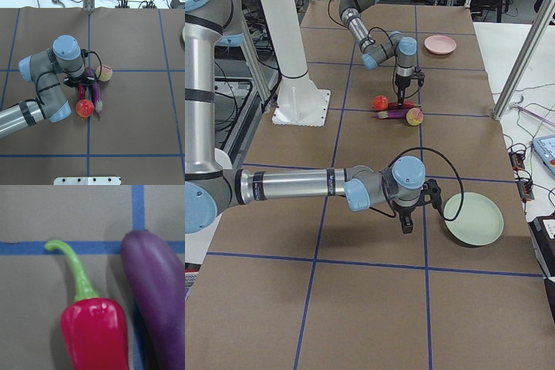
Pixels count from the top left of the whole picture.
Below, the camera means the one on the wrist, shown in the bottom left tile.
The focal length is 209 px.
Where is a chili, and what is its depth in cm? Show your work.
Location: (96, 342)
Edge pixels: (60, 322), (122, 309)
Size in the image = sqrt((122 - 60)**2 + (322 - 309)**2) = 63 px
Real size ~ 4.1 cm
Depth = focal length * real size / size in the image = 209 * 4.1 / 63 = 13.6 cm
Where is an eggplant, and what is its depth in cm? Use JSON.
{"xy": [168, 311], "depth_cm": 13.3}
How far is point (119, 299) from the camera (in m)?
0.16
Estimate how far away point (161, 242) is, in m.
0.14
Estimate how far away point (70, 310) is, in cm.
13.2
